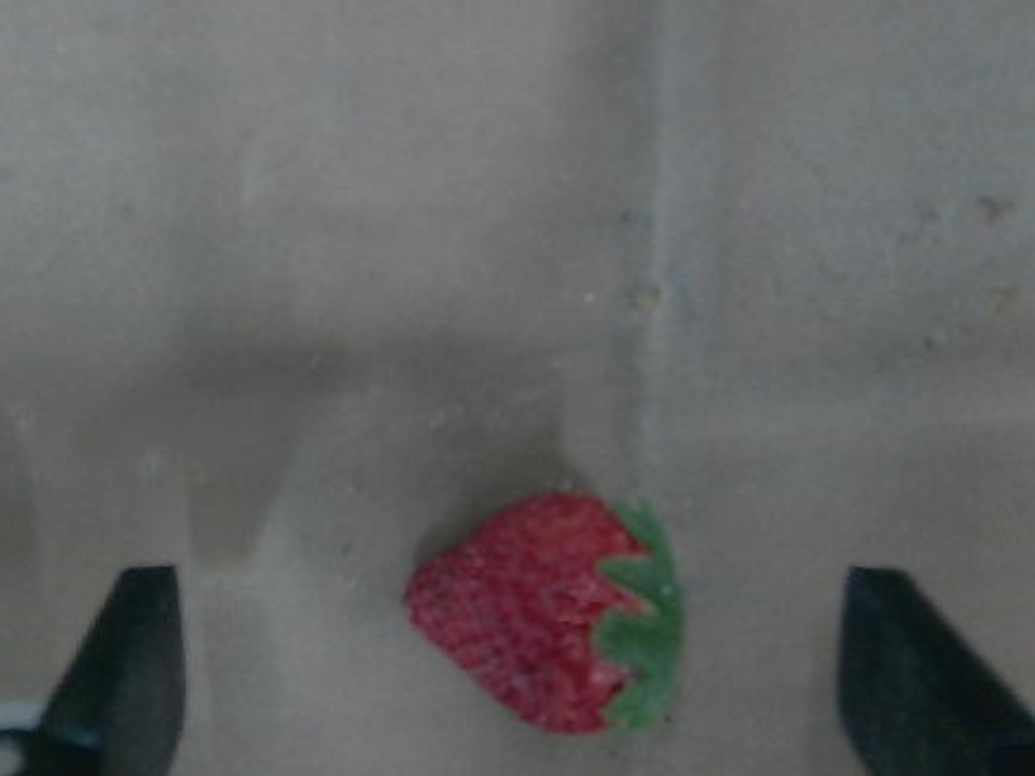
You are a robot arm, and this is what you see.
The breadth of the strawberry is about 42 mm.
